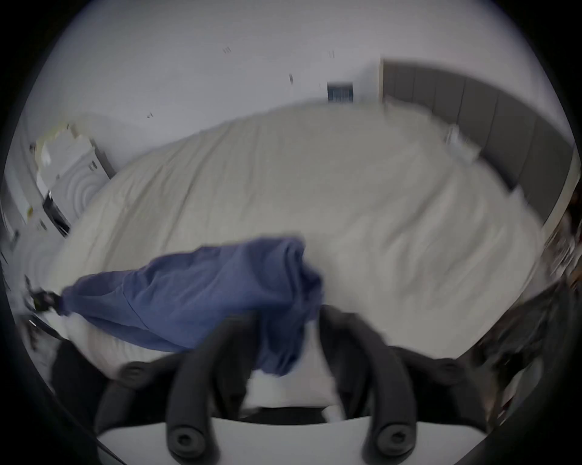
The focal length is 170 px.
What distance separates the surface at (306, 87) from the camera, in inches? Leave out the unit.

32.3

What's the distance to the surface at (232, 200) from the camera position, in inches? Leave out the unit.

11.5

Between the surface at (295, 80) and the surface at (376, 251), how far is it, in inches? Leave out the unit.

44.0

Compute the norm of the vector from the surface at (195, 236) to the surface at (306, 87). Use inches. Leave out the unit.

43.3

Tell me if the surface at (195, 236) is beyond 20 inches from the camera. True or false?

False.

